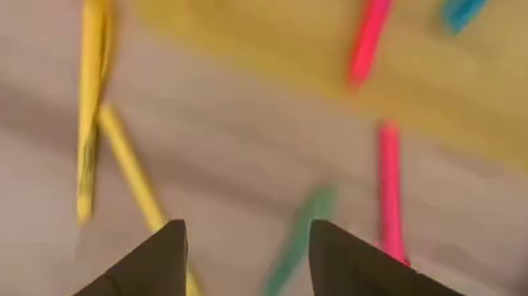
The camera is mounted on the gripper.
Q: If the green marker located at [316, 210] were moved halfway toward the yellow marker located at [95, 37], would it then be left of the yellow marker located at [95, 37] in the camera's view?
A: no
Q: If the photo were mistakenly rotated 180 degrees and then flipped top-to-bottom, which side of centre would the yellow marker located at [95, 37] be on, right or left?
A: right
Q: Ignoring the half of the frame that the part of the yellow tray located at [511, 88] is in, which half remains to look at, left or right?
A: left
Q: If the robot must leave behind whichever item appears nearer the top of the photo, which of the yellow marker located at [95, 37] or the green marker located at [316, 210] does it take?
A: the green marker
